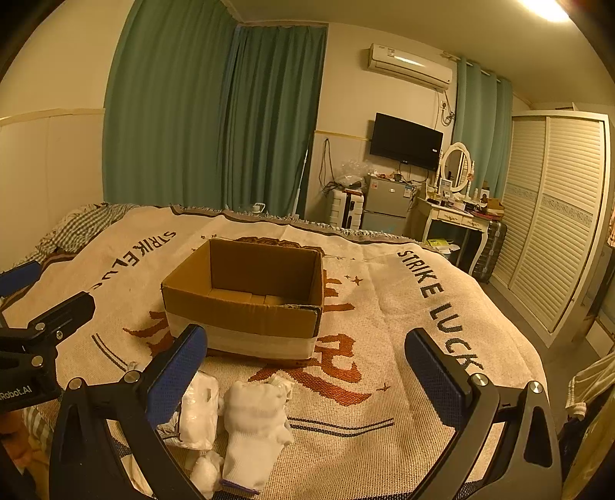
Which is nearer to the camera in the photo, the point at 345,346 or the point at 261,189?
the point at 345,346

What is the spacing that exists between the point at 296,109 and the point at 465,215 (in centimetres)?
189.1

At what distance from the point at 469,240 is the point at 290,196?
77.49 inches

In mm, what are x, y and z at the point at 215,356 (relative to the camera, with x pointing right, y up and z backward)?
(-133, -144, -310)

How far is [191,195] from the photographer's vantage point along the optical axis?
175.3cm

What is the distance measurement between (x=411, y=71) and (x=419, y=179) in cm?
112.5

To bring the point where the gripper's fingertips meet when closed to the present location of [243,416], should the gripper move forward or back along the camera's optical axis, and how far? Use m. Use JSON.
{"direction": "forward", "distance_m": 0.064}

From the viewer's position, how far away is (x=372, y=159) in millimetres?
2077

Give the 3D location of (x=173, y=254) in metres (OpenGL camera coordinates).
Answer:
(-0.343, 0.010, -0.547)

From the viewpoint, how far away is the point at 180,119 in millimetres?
1306

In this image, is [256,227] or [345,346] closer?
[345,346]

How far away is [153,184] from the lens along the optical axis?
123.2 cm

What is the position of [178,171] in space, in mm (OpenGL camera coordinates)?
(-943, 642, -1490)

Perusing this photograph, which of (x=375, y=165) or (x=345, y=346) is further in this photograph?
(x=375, y=165)

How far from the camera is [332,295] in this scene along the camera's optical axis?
0.494m

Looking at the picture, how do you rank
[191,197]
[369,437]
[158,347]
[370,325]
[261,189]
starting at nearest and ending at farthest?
1. [369,437]
2. [158,347]
3. [370,325]
4. [191,197]
5. [261,189]

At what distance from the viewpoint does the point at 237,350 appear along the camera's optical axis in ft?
0.967

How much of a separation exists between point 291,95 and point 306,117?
283 millimetres

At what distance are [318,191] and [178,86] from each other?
160.2 centimetres

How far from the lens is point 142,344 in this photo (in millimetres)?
296

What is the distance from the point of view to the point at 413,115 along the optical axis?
1.850 meters

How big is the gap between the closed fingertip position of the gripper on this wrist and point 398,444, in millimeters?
190

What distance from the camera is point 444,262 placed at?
50.5cm

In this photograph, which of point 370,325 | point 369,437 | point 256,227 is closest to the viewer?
point 369,437

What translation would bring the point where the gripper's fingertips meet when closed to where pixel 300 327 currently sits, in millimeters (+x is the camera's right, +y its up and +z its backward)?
(-8, -47, -153)

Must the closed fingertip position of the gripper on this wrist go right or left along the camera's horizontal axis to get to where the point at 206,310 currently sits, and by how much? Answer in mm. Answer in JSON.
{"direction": "left", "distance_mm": 124}

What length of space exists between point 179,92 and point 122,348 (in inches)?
66.79
